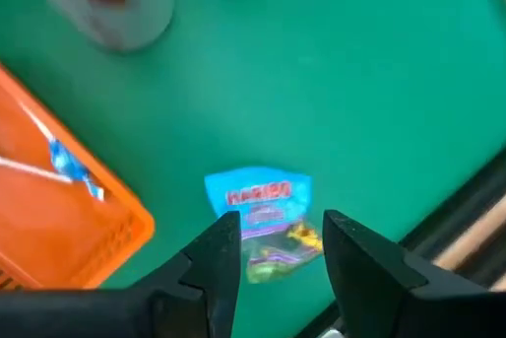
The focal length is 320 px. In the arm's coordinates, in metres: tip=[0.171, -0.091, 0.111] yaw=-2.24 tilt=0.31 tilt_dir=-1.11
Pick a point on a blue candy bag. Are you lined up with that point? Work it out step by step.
Blue candy bag: pixel (261, 197)
Spot straight below the gripper: (244, 190)
Error right in the image ≈ 0.012 m
Error up in the image ≈ -0.006 m
Image right, in the arm's axes = (cos(yaw), sin(yaw)) = (cos(-2.24), sin(-2.24)) = (-0.620, -0.784)
Image up, in the arm's axes = (-sin(yaw), cos(yaw)) = (0.784, -0.620)
Move = error right * image right + error up * image up = 0.012 * (-0.620, -0.784) + (-0.006) * (0.784, -0.620) = (-0.012, -0.006) m
New position = tip + move = (0.171, -0.091) + (-0.012, -0.006) = (0.159, -0.097) m
Length of the move = sqrt((-0.012)^2 + (-0.006)^2) = 0.013 m
Lined up (within 0.02 m)? 0.013 < 0.02, so yes
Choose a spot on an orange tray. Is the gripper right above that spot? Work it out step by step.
Orange tray: pixel (4, 197)
Spot straight below the gripper: (244, 190)
Error right in the image ≈ -0.151 m
Error up in the image ≈ -0.004 m
Image right, in the arm's axes = (cos(yaw), sin(yaw)) = (cos(-2.24), sin(-2.24)) = (-0.620, -0.784)
Image up, in the arm's axes = (-sin(yaw), cos(yaw)) = (0.784, -0.620)
Move = error right * image right + error up * image up = -0.151 * (-0.620, -0.784) + (-0.004) * (0.784, -0.620) = (0.090, 0.121) m
New position = tip + move = (0.171, -0.091) + (0.090, 0.121) = (0.261, 0.030) m
Length of the move = sqrt(0.090^2 + 0.121^2) = 0.151 m
Lined up (within 0.02 m)? 0.151 >= 0.02, so no
